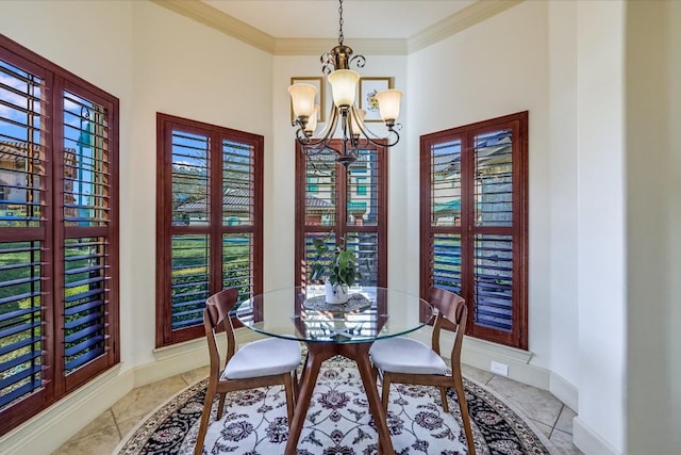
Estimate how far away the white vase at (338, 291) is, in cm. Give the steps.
Edge pixels: (325, 292), (349, 292)
Real size ≈ 16.8 cm
Apparent size = 349 − 325 = 24 px
Focal length ≈ 320 px
Depth = focal length × real size ÷ apparent size = 320 × 16.8 ÷ 24 = 224.0 cm
